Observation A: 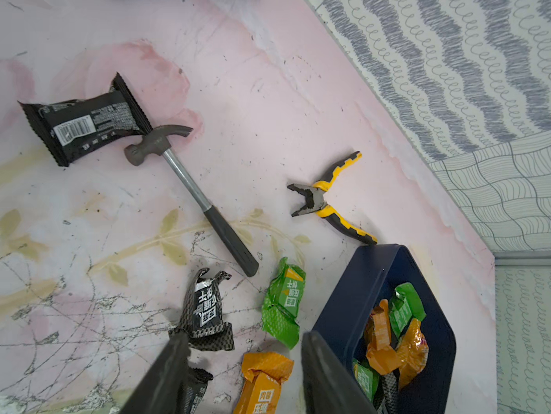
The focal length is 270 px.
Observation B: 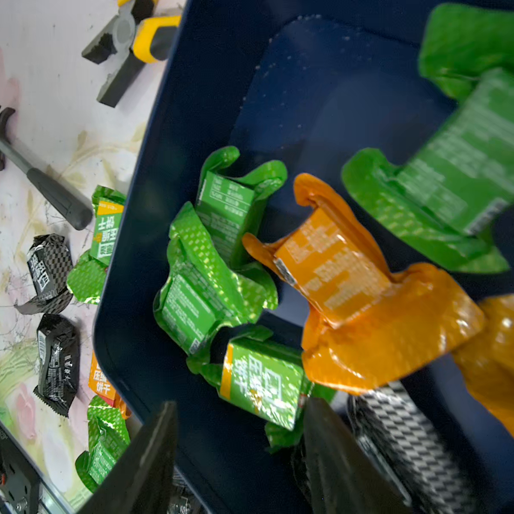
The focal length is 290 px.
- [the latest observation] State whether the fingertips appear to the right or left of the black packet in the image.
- Right
